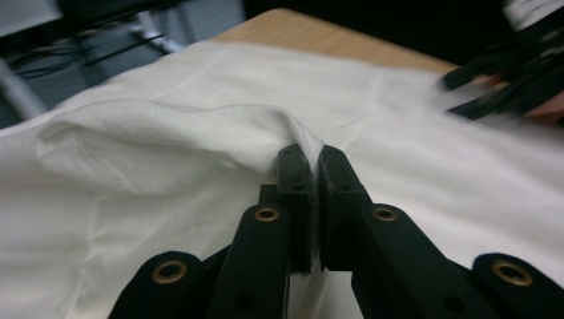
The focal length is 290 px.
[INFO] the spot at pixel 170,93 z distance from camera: 40.5 cm
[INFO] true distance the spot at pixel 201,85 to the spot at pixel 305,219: 37.9 cm
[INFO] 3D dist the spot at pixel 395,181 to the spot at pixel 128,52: 187.9 cm
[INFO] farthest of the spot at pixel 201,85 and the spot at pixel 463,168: the spot at pixel 201,85
